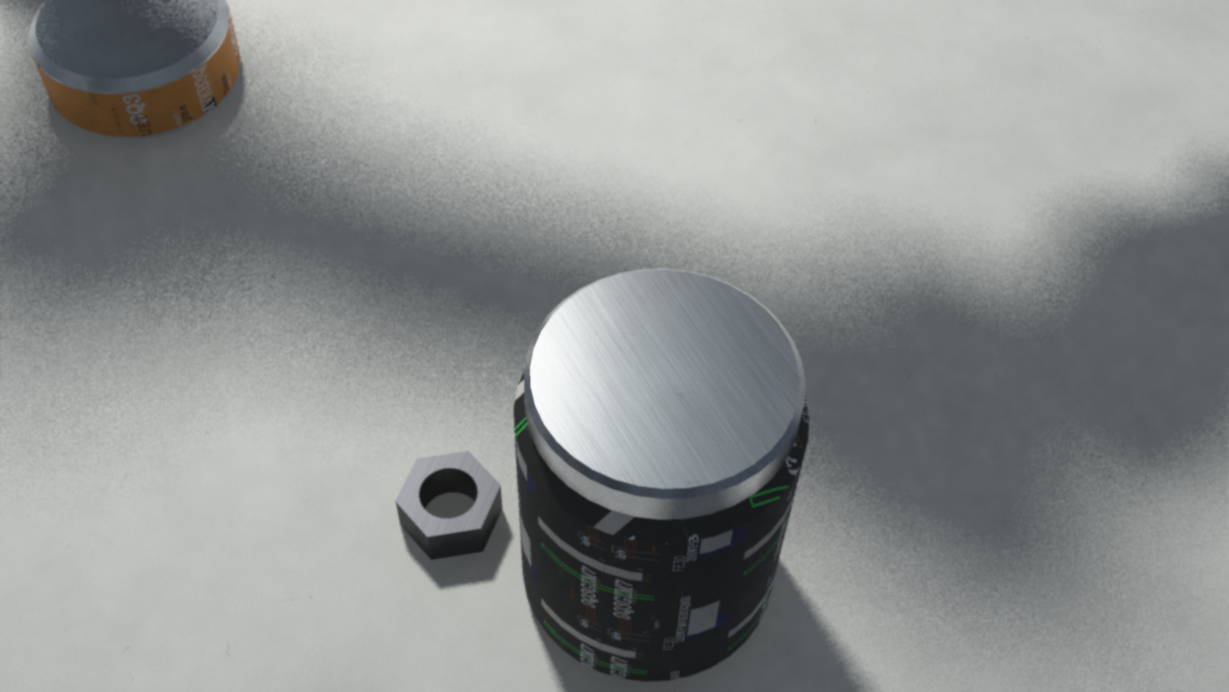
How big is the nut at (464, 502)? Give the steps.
True span ≈ 3.6 cm
Edge pixels: (398, 513), (501, 496)
Span in pixels = √((501 - 398)² + (513 - 496)²) = 104 px
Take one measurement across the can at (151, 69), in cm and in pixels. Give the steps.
True span ≈ 8.3 cm
Edge pixels: (38, 69), (240, 69)
Span in pixels = 240 - 38 = 202 px
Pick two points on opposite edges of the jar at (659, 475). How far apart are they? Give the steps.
True span ≈ 8.3 cm
Edge pixels: (515, 440), (791, 508)
Span in pixels = √((791 - 515)² + (508 - 440)²) = 284 px
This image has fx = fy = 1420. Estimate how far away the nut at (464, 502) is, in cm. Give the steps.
Depth = focal length × true span / span in pixels = 1420 × 3.6 / 104 = 49.2 cm
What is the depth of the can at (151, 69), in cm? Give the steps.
Depth = focal length × true span / span in pixels = 1420 × 8.3 / 202 = 58.3 cm
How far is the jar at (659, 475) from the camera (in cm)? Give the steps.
Depth = focal length × true span / span in pixels = 1420 × 8.3 / 284 = 41.5 cm
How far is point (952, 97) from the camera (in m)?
0.648
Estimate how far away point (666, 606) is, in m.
0.425
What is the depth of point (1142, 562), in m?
0.507
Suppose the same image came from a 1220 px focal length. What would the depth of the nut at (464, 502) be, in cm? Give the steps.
Depth = focal length × true span / span in pixels = 1220 × 3.6 / 104 = 42.2 cm
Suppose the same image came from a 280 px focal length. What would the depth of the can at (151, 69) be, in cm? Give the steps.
Depth = focal length × true span / span in pixels = 280 × 8.3 / 202 = 11.5 cm
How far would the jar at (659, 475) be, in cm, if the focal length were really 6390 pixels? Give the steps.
Depth = focal length × true span / span in pixels = 6390 × 8.3 / 284 = 186.8 cm
